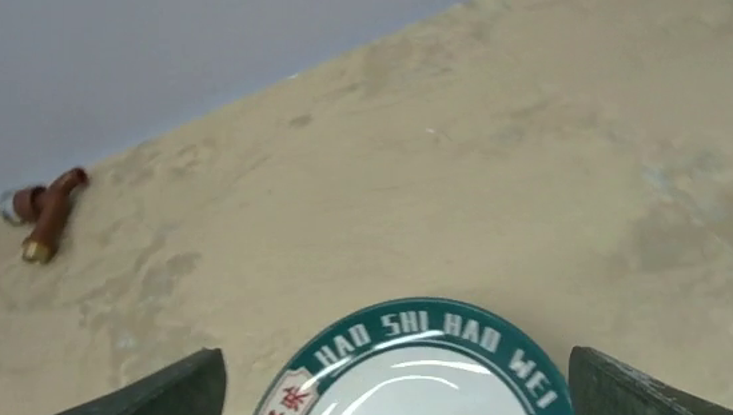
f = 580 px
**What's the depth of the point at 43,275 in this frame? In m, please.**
0.576 m

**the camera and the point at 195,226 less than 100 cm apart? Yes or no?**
Yes

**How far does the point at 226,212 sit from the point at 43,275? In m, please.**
0.210 m

